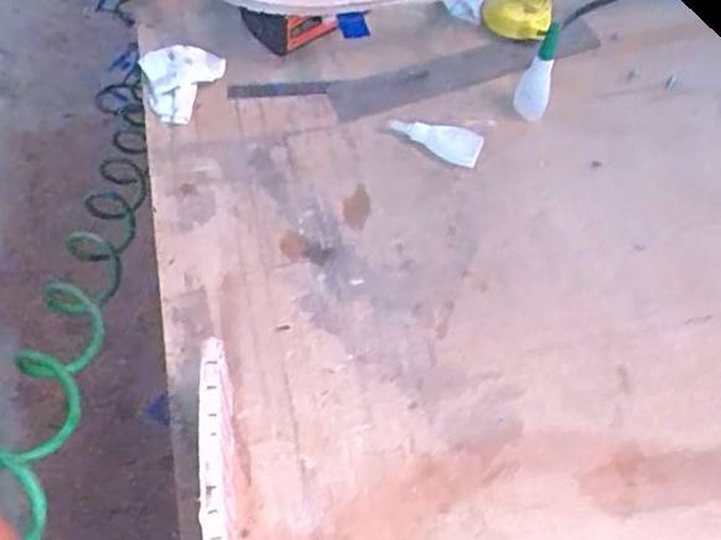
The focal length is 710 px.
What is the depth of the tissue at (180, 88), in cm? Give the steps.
Edge pixels: (138, 63), (226, 63)
Physical size ≈ 8.1 cm
Size in the image = 226 - 138 = 88 px
Depth = focal length × physical size / size in the image = 710 × 8.1 / 88 = 65.4 cm
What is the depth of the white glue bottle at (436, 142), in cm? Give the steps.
Edge pixels: (389, 120), (478, 156)
Physical size ≈ 8.5 cm
Size in the image = √((478 - 389)² + (156 - 120)²) = 96 px
Depth = focal length × physical size / size in the image = 710 × 8.5 / 96 = 62.9 cm
